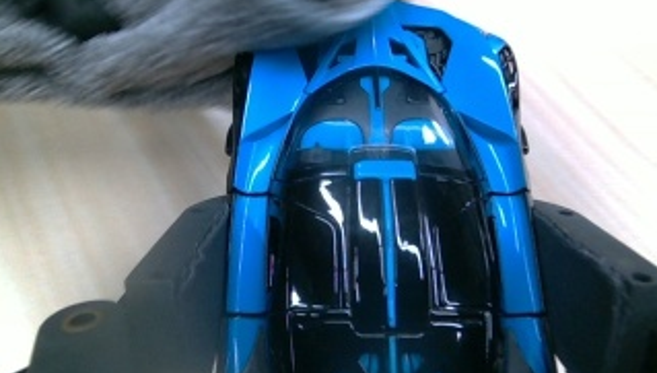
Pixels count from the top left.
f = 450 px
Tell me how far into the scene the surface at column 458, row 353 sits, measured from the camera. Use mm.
About 74 millimeters
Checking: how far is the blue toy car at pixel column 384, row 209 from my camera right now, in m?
About 0.078 meters
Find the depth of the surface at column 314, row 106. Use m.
About 0.089 meters
